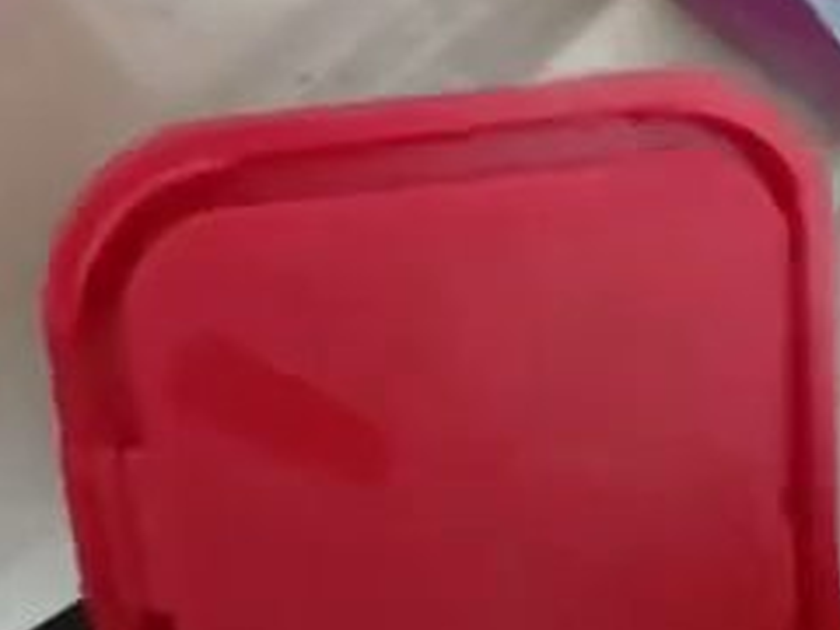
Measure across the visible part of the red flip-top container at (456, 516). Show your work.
True size: about 4.7 cm
Edge pixels: (83, 566), (839, 540)
Apparent size = sqrt((839 - 83)^2 + (566 - 540)^2) = 756 px
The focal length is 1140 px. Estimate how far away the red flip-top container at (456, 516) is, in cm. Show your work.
Distance = focal length * true size / apparent size = 1140 * 4.7 / 756 = 7.1 cm
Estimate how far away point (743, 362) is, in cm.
6.8
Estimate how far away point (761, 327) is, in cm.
6.7
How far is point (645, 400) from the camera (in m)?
0.067
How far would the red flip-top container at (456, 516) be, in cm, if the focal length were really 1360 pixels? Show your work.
Distance = focal length * true size / apparent size = 1360 * 4.7 / 756 = 8.5 cm
